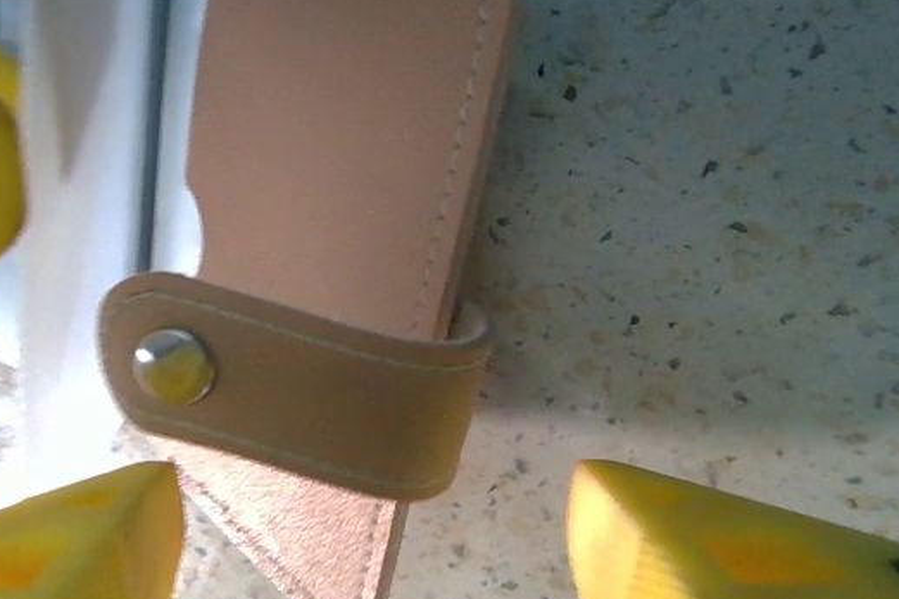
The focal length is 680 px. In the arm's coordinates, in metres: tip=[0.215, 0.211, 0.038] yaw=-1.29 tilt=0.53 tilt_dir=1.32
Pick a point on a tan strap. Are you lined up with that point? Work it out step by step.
Tan strap: pixel (294, 384)
Where the gripper would land: (452, 407)
Offset right in the picture ≈ -0.003 m
Offset up in the picture ≈ 0.022 m
Picture right, in the arm's axes = (cos(yaw), sin(yaw)) = (cos(-1.29), sin(-1.29)) = (0.277, -0.961)
Picture up, in the arm's axes = (-sin(yaw), cos(yaw)) = (0.961, 0.277)
Move = offset right · picture right + offset up · picture up = -0.003 · (0.277, -0.961) + 0.022 · (0.961, 0.277) = (0.020, 0.009) m
Target = tip + move = (0.215, 0.211) + (0.020, 0.009) = (0.235, 0.220) m
Distance to move = √(0.020² + 0.009²) = 0.022 m
Lined up (within 0.02 m)? 0.022 ≥ 0.02, so no
